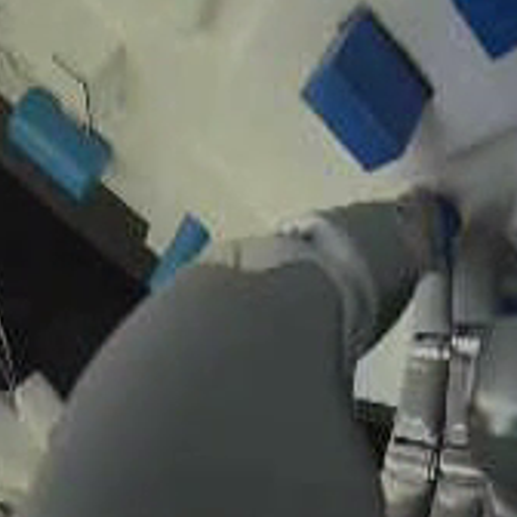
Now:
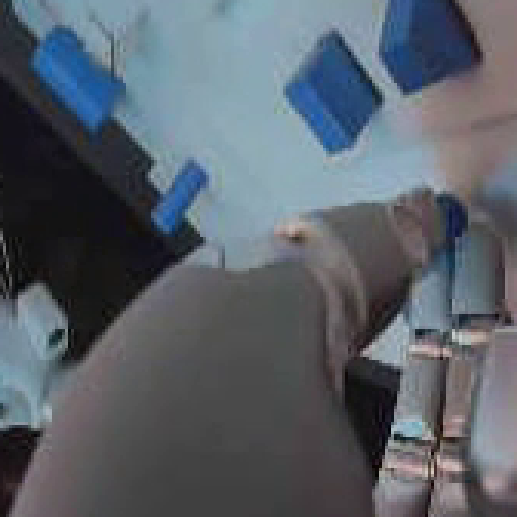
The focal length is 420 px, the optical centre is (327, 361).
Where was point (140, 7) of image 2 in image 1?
[114, 43]
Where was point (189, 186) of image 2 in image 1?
[188, 244]
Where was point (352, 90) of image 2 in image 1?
[394, 81]
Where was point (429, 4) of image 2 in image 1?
out of view
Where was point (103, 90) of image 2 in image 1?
[84, 151]
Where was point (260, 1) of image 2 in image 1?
out of view
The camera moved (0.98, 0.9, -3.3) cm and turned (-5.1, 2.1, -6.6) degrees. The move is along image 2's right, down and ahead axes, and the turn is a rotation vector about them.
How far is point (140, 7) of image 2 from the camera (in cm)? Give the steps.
Match in image 1: (114, 43)
Lens distortion: too large to triangulate
Depth ≈ 15.0 cm
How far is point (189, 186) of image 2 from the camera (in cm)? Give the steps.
Match in image 1: (188, 244)
Lens distortion: too large to triangulate
Depth ≈ 22.8 cm
